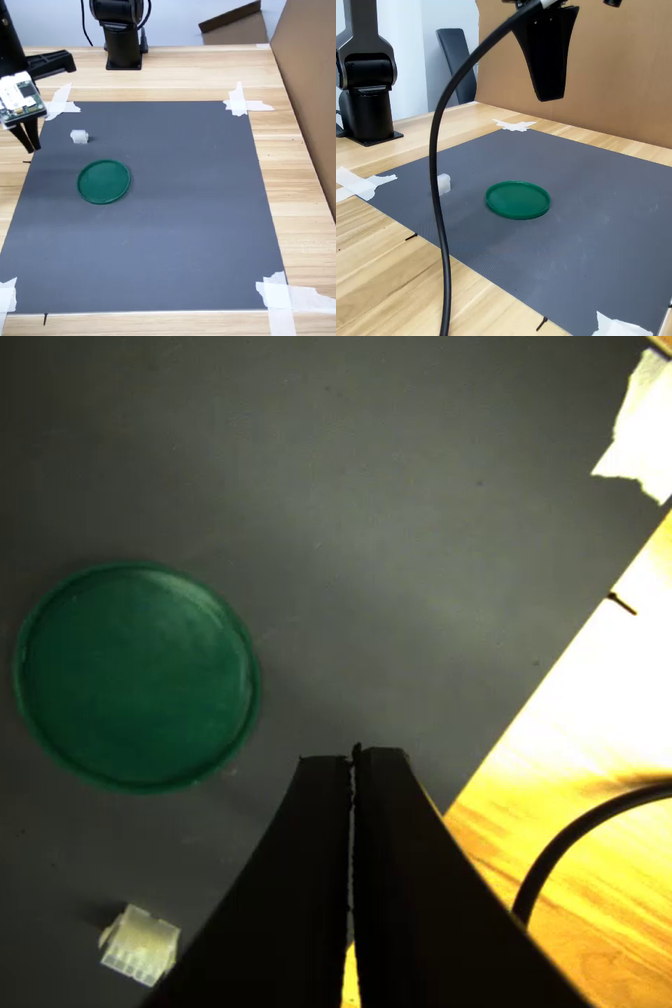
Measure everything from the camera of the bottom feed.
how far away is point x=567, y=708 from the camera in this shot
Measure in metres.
0.327 m
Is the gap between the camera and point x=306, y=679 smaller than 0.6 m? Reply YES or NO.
YES
